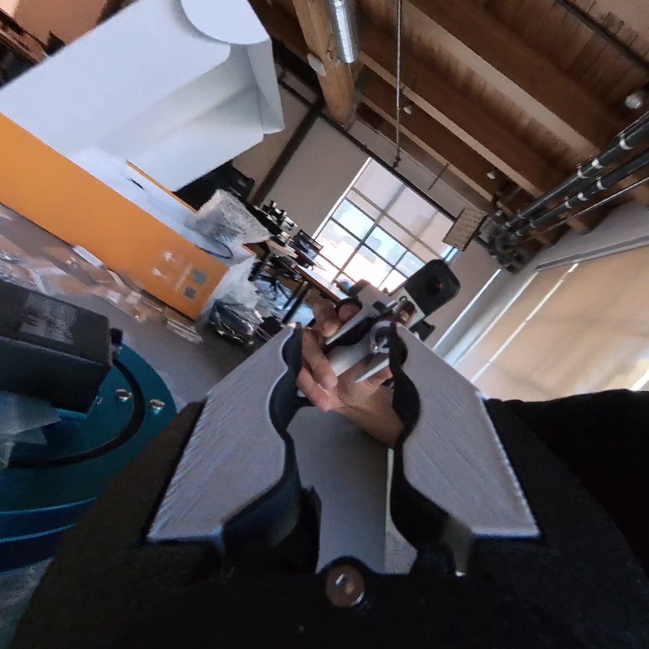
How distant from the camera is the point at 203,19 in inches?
15.79

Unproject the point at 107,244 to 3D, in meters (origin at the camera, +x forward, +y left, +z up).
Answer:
(0.454, 0.256, 0.092)

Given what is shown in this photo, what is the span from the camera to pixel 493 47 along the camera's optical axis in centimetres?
328.7

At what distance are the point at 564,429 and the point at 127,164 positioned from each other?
0.846 metres

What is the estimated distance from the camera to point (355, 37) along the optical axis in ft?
13.503

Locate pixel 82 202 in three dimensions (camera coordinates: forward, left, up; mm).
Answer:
(441, 273, 135)

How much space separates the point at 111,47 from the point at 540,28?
3971 mm

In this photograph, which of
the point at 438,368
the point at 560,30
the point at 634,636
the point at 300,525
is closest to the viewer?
the point at 634,636

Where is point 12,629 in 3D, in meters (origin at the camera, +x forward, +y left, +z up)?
(0.128, 0.115, -0.114)

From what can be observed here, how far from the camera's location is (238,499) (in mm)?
66

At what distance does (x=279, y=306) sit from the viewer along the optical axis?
4.687m

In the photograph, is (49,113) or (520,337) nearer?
(49,113)

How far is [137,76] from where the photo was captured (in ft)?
1.362

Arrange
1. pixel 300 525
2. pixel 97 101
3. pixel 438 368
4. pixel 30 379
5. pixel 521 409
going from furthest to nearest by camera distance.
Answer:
pixel 521 409 → pixel 97 101 → pixel 300 525 → pixel 30 379 → pixel 438 368

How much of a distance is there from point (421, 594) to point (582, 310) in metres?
4.057

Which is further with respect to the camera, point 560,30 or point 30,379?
point 560,30

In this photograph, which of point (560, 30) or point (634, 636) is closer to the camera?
point (634, 636)

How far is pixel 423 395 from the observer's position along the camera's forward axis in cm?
9.1

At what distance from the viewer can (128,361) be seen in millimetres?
186

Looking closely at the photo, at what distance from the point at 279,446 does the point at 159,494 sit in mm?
25

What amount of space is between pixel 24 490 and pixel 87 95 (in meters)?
0.455

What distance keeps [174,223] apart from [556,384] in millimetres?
3277

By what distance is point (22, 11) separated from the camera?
5.833 meters
